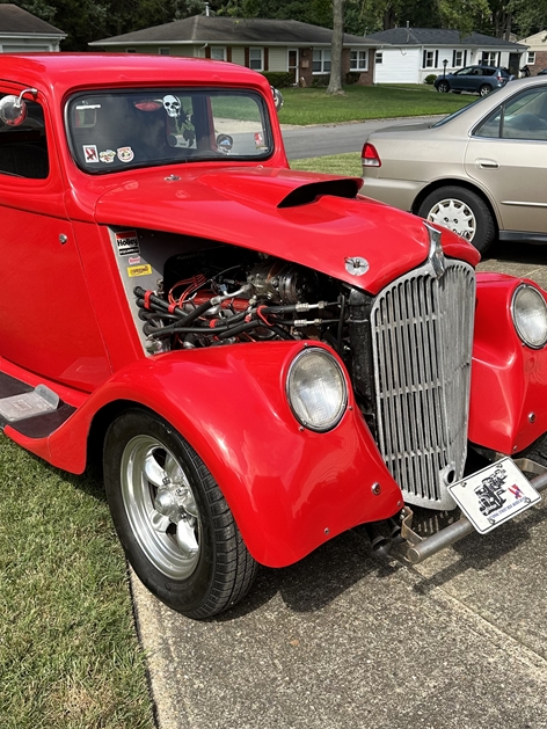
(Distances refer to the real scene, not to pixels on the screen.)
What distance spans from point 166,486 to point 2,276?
169 centimetres

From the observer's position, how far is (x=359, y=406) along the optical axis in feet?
8.95

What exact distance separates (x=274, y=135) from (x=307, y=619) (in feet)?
8.57

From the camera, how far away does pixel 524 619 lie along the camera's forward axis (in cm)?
275

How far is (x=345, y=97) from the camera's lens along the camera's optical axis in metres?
36.6

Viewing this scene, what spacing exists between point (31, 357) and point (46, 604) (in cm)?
149

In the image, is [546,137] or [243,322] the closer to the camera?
[243,322]

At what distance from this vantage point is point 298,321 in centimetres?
281

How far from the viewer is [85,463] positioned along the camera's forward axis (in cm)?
305

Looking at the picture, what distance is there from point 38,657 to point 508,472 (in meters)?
1.79

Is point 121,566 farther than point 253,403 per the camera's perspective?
Yes

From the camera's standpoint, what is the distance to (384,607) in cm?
282

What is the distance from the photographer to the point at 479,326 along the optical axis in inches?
131

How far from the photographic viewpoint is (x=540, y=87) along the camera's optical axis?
6597mm

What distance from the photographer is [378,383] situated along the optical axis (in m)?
2.66

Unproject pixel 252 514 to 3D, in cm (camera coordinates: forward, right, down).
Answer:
(234, -7, 45)

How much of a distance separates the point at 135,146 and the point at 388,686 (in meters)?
2.49

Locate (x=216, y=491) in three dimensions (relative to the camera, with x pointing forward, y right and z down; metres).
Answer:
(2.45, -0.19, 0.41)

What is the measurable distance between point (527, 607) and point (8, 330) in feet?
9.14

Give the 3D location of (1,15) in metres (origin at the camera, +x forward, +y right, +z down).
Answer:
(33.78, -12.64, -16.22)

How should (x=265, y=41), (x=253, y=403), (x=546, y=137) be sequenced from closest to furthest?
(x=253, y=403) → (x=546, y=137) → (x=265, y=41)

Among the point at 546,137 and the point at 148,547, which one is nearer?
the point at 148,547

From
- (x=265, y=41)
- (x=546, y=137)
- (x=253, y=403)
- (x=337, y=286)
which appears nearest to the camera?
(x=253, y=403)
